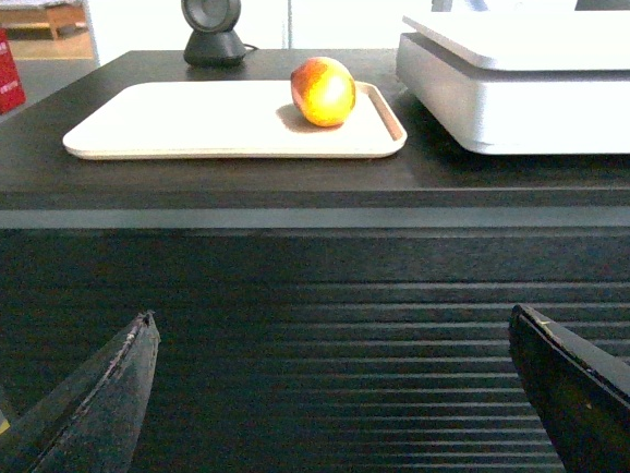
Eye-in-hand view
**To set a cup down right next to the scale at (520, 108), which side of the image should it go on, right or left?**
Right

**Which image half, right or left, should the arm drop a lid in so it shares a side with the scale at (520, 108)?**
Right

